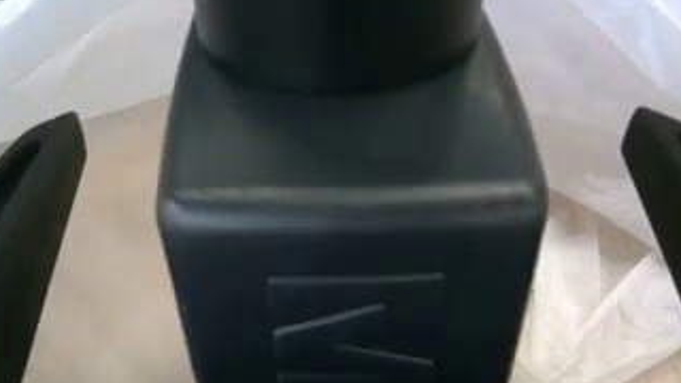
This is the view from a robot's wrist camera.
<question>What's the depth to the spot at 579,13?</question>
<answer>about 6 inches</answer>
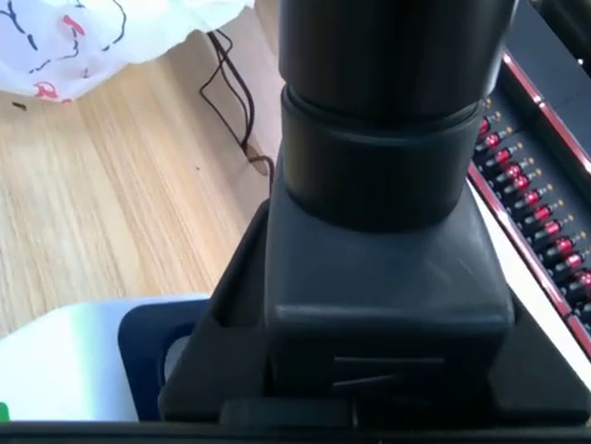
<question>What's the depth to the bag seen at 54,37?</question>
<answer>about 7 inches</answer>
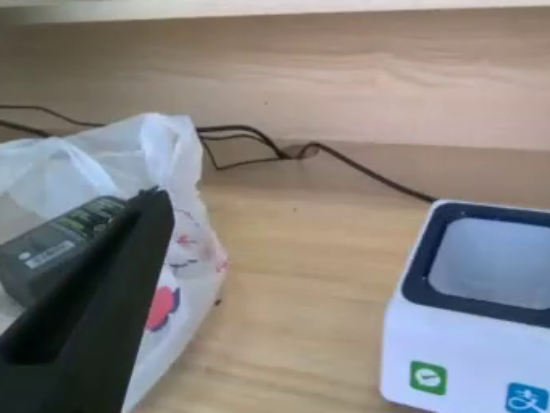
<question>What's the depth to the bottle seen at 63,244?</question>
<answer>about 16 inches</answer>
